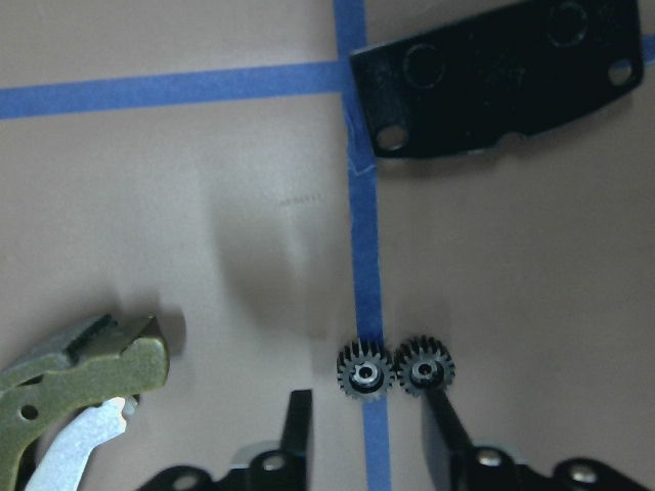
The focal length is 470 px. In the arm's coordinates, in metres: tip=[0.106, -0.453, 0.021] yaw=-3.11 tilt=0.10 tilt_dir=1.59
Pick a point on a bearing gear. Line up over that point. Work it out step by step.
Bearing gear: at (364, 367)
Where the gripper would land: (363, 387)
Gap right in the picture ≈ 0.000 m
Gap up in the picture ≈ 0.008 m
Picture right, in the arm's axes = (cos(yaw), sin(yaw)) = (cos(-3.11), sin(-3.11)) = (-1.000, -0.032)
Picture up, in the arm's axes = (-sin(yaw), cos(yaw)) = (0.032, -1.000)
Move = gap right * picture right + gap up * picture up = 0.000 * (-1.000, -0.032) + 0.008 * (0.032, -1.000) = (0.000, -0.008) m
Goal = tip + move = (0.106, -0.453) + (0.000, -0.008) = (0.106, -0.461) m
Length of the move = sqrt(0.000^2 + (-0.008)^2) = 0.008 m
Lined up before the move (within 0.02 m)? 0.008 < 0.02, so yes
